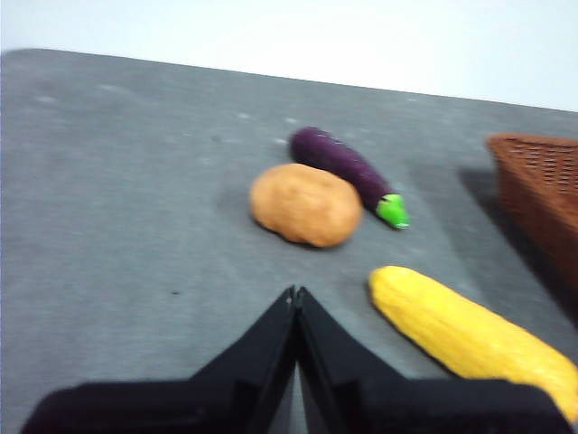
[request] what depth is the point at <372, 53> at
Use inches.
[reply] Approximately 27.3 in.
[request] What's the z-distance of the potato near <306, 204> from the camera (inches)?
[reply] Maybe 12.0 in.
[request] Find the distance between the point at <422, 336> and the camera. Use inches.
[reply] About 9.9 in from the camera.
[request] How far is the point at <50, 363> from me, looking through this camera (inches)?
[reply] Estimated at 8.7 in.
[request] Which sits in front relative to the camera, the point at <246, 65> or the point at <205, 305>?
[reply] Should be the point at <205, 305>.
